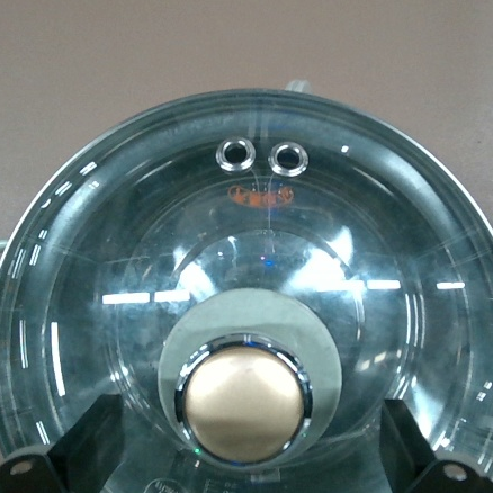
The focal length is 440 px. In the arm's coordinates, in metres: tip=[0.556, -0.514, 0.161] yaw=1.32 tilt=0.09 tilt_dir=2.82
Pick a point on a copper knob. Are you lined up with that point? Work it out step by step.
Copper knob: pixel (243, 401)
Going straight down, the gripper lands at: (253, 421)
Gap right in the image ≈ 0.000 m
Gap up in the image ≈ 0.017 m
Image right, in the arm's axes = (cos(yaw), sin(yaw)) = (cos(1.32), sin(1.32)) = (0.248, 0.969)
Image up, in the arm's axes = (-sin(yaw), cos(yaw)) = (-0.969, 0.248)
Move = gap right × image right + gap up × image up = 0.000 × (0.248, 0.969) + 0.017 × (-0.969, 0.248) = (-0.016, 0.004) m
Target = tip + move = (0.556, -0.514) + (-0.016, 0.004) = (0.540, -0.510) m
Distance to move = √((-0.016)² + 0.004²) = 0.016 m
Lined up (within 0.02 m)? 0.016 < 0.02, so yes
